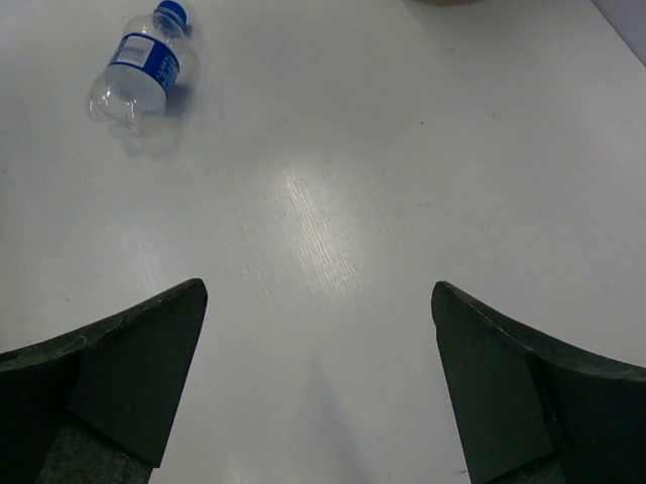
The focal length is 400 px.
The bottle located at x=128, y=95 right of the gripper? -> No.
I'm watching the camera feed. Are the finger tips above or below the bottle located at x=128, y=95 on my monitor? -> Below.
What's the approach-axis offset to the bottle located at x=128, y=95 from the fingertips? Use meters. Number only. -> 0.247
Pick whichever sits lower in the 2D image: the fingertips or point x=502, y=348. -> Point x=502, y=348.
